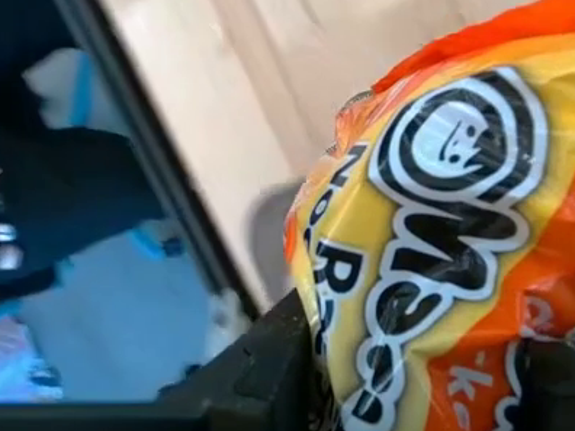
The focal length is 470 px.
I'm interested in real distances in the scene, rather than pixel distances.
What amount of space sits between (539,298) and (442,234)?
0.056ft

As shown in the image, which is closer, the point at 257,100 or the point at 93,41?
the point at 257,100

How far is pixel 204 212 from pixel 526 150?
0.261 meters

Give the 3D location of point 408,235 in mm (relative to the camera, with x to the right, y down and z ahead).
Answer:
(19, 3, 73)

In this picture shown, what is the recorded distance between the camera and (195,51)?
0.288 metres

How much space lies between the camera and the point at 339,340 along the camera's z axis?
0.073 metres

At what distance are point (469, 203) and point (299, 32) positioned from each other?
211 mm

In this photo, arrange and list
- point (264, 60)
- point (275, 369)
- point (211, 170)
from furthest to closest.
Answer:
point (211, 170) → point (264, 60) → point (275, 369)

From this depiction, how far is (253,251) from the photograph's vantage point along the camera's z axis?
0.303 meters

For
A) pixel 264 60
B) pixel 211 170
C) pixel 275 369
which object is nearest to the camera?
pixel 275 369

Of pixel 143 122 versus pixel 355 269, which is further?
pixel 143 122

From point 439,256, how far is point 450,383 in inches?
0.75

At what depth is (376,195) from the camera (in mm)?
76

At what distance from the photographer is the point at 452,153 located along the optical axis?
7.2 cm

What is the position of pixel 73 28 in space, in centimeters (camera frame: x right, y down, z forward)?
(-13.4, -11.8, 31.3)

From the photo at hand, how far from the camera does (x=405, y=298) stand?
0.071 m

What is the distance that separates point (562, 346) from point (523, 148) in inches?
1.19

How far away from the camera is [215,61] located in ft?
0.929

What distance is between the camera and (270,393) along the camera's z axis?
5.8 centimetres

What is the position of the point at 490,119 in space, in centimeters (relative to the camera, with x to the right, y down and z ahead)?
(3.1, -1.5, 7.0)

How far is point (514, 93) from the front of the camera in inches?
2.73

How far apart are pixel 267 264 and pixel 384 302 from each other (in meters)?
0.230

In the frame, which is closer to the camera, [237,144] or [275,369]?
[275,369]
